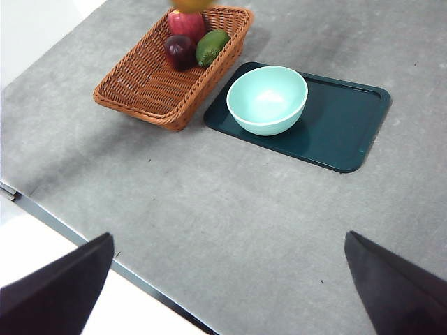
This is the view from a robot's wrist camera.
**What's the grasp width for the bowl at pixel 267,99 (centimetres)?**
About 11.8 centimetres.

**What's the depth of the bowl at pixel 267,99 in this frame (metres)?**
About 0.514 metres.

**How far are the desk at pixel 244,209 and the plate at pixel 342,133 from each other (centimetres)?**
About 18.4 centimetres.

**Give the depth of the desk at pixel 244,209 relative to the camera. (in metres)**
About 0.435 metres.

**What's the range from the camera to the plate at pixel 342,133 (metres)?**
About 0.464 metres.

